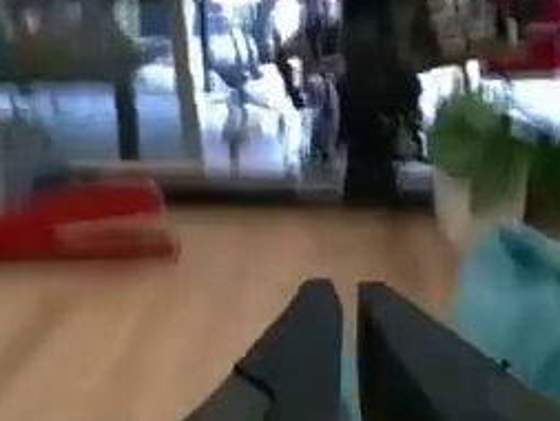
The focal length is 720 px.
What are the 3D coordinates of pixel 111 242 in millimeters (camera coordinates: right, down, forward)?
(-144, 27, 618)

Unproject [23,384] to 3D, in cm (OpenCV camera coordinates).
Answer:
(-14.7, 9.9, 41.3)

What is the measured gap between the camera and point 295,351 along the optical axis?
8.0cm

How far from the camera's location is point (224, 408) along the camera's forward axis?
68 millimetres

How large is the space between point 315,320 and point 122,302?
1.471 feet

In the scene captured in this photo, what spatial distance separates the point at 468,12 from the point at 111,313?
37.8 cm

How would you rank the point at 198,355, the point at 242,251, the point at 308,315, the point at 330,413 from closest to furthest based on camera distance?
the point at 330,413
the point at 308,315
the point at 198,355
the point at 242,251

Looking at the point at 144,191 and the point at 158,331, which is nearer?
the point at 158,331

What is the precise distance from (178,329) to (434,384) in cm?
41.3

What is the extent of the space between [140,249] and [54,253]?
74 mm

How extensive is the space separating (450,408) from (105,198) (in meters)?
0.61

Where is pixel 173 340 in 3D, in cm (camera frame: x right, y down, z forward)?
(-6.7, 8.2, 45.9)

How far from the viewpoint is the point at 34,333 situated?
47.6 centimetres

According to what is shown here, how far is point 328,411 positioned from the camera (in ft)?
0.22

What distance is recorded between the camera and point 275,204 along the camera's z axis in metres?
0.73

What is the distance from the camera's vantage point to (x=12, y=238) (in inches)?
24.21

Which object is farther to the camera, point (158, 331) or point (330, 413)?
point (158, 331)

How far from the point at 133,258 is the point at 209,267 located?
0.08m

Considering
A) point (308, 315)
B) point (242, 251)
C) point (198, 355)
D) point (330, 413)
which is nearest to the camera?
point (330, 413)

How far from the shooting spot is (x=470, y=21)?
23.72 inches

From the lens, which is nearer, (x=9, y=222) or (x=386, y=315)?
(x=386, y=315)

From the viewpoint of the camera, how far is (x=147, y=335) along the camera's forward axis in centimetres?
46.8

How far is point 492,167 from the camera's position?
0.57 meters
